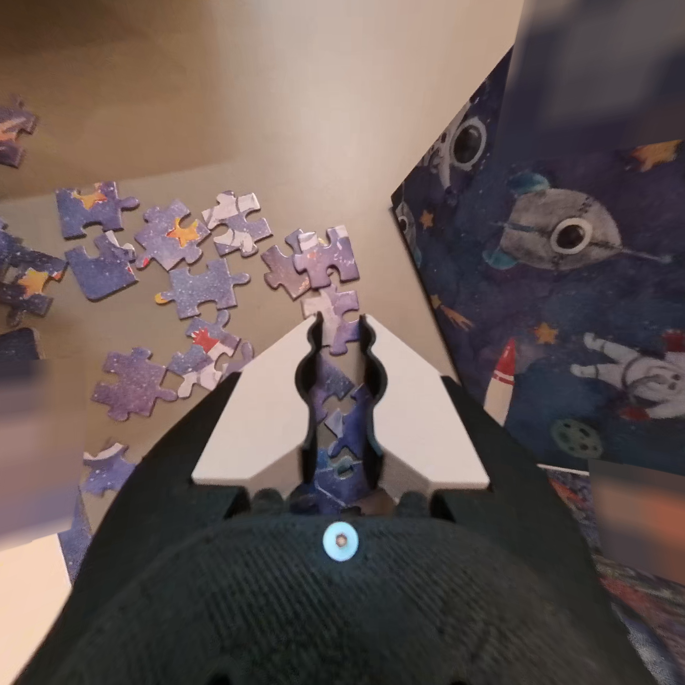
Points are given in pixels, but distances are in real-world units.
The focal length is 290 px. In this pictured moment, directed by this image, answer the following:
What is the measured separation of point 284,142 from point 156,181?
0.244 ft

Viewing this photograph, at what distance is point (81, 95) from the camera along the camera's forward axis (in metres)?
0.161

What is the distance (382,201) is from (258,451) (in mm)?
149

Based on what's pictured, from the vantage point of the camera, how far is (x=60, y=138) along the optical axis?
159mm

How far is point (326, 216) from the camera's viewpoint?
6.38 inches

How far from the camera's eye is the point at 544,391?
117mm

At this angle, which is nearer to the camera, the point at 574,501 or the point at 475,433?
the point at 475,433

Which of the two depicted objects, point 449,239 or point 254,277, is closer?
point 449,239

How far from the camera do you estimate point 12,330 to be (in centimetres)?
15.0

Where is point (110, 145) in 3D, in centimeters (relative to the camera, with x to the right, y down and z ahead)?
(-12.9, -10.9, 16.0)

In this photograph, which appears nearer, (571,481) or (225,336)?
(571,481)

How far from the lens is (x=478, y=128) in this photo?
0.109m

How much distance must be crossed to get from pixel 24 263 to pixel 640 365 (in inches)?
10.72

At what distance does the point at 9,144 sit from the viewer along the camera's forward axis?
0.157 m

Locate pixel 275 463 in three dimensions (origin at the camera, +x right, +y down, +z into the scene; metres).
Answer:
(-0.015, 0.028, 0.066)

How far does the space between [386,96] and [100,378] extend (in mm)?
224

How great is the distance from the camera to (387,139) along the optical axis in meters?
0.167

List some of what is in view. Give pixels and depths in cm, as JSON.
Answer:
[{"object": "upright picture board", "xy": [556, 296], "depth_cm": 10.4}, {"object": "grey desk", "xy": [259, 111], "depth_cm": 16.5}]
